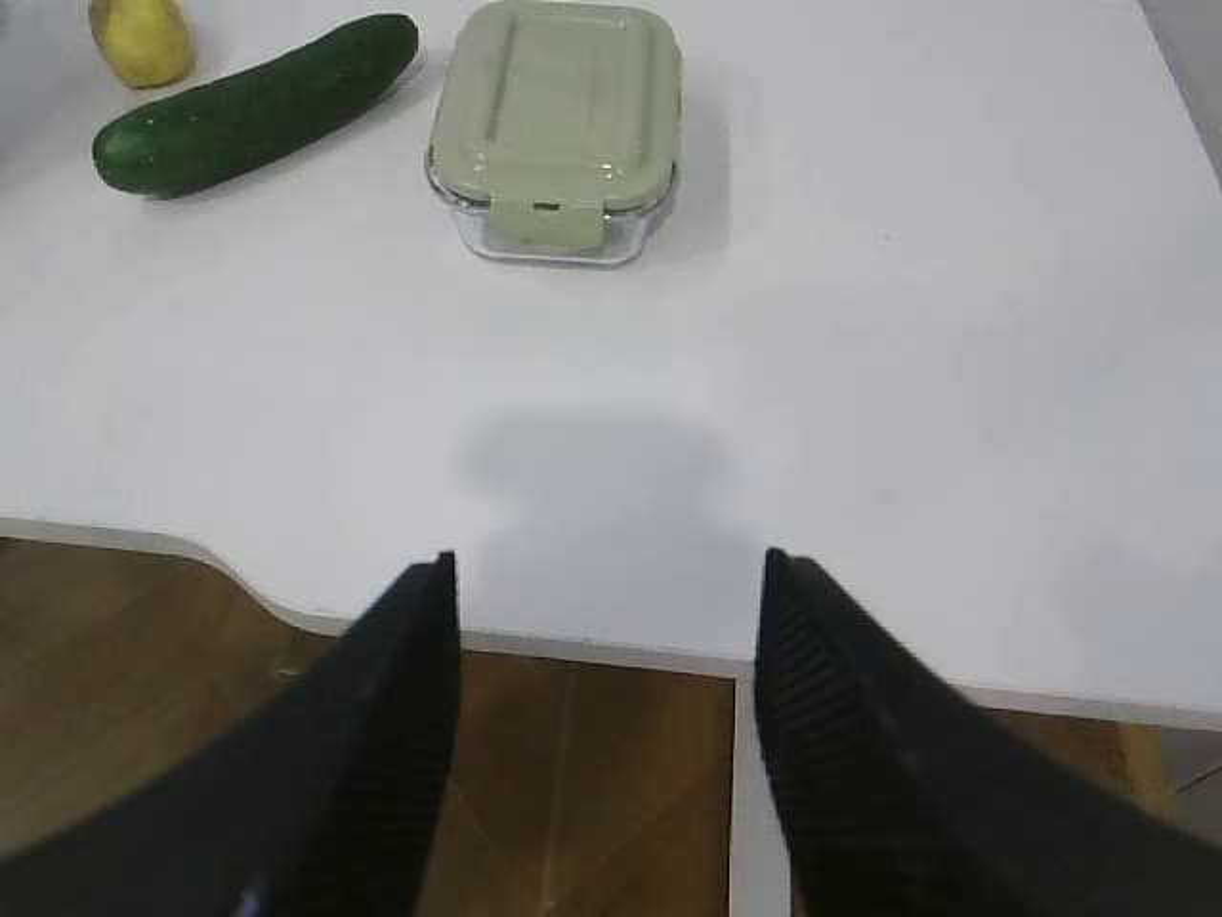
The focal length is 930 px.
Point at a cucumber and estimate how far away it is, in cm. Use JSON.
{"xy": [214, 132], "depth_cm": 42.6}
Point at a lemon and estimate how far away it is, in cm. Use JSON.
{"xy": [142, 37], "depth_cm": 46.7}
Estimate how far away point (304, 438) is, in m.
0.365
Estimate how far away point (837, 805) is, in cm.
8.9
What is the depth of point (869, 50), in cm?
52.9
